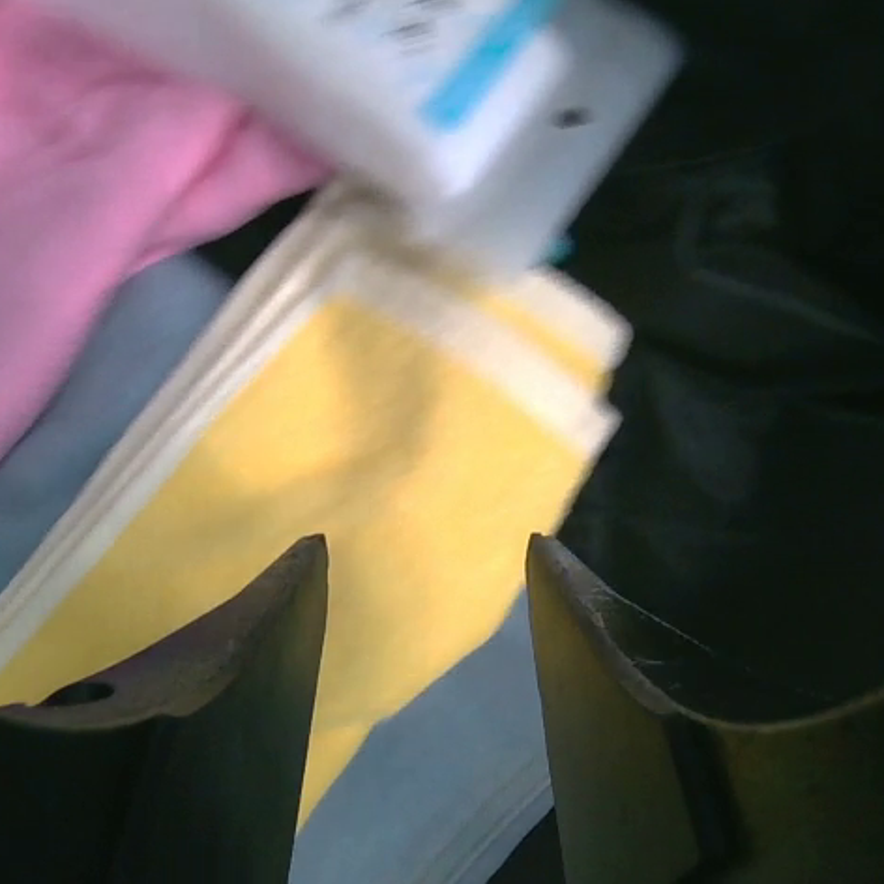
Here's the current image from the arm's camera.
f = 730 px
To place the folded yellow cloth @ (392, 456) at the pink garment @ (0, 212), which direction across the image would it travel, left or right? left
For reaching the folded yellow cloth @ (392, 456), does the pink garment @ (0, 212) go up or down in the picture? down
